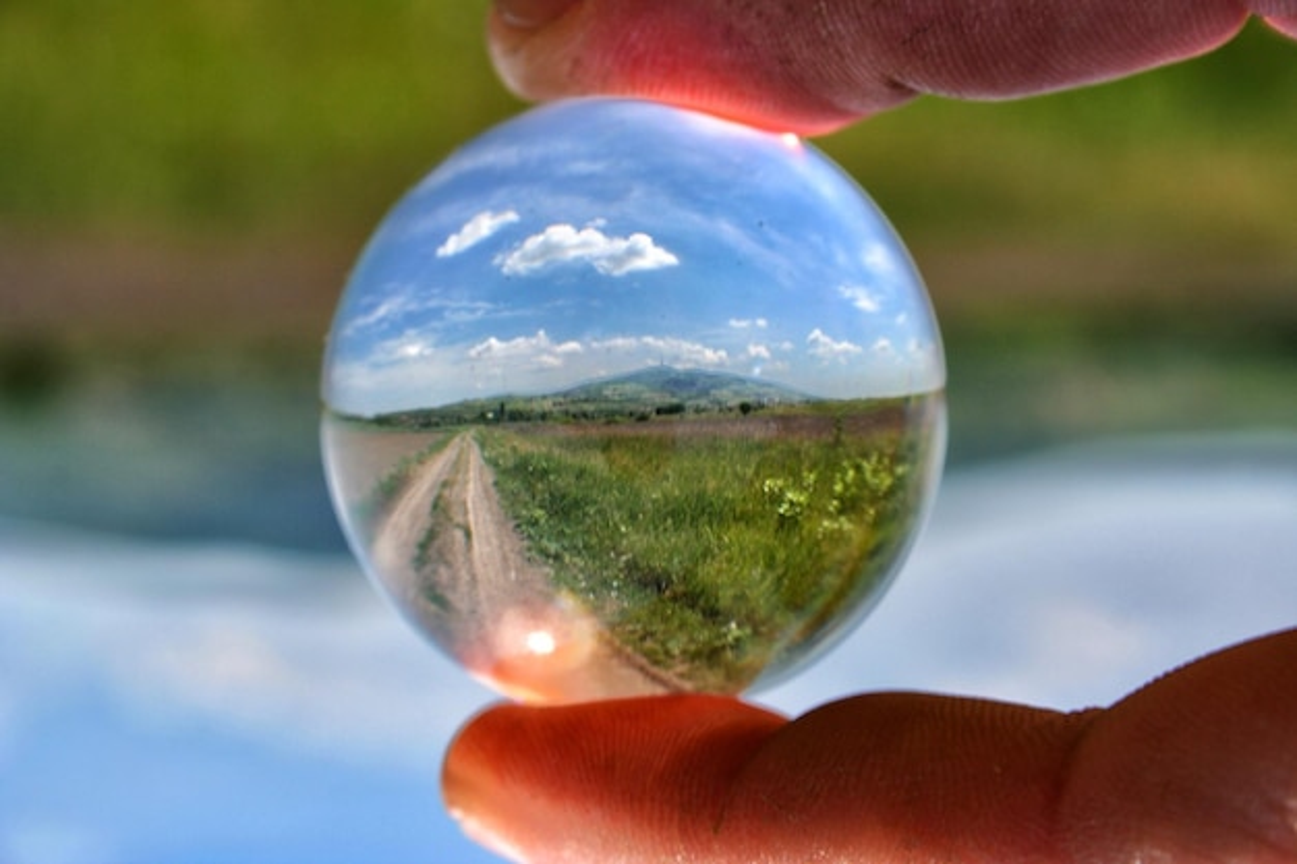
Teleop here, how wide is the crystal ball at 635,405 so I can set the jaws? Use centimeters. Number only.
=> 4
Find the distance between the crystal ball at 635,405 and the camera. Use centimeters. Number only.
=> 15
